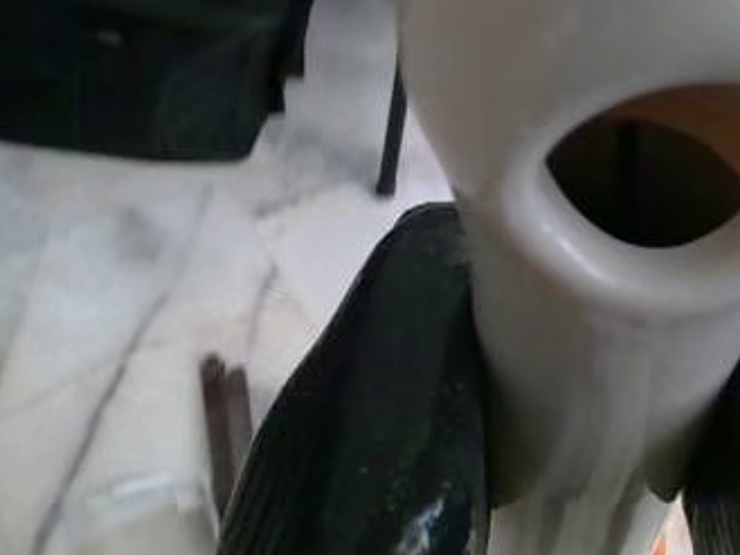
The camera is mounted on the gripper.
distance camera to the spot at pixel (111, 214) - 38.9 inches.
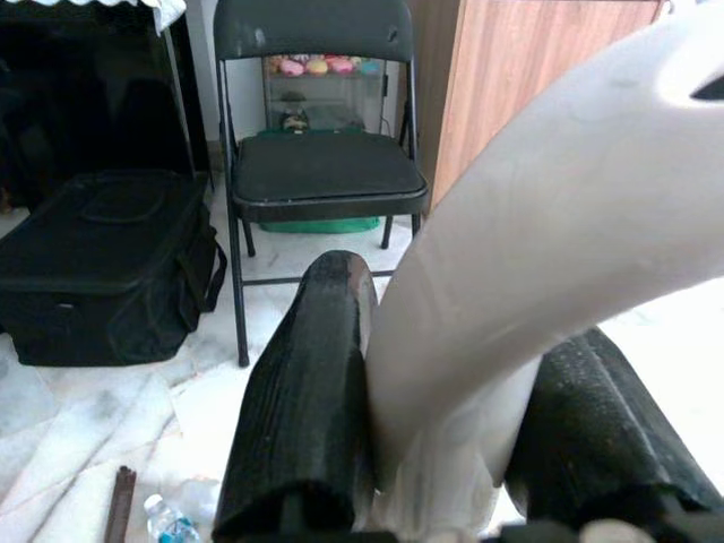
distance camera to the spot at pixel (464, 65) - 47.6 inches.
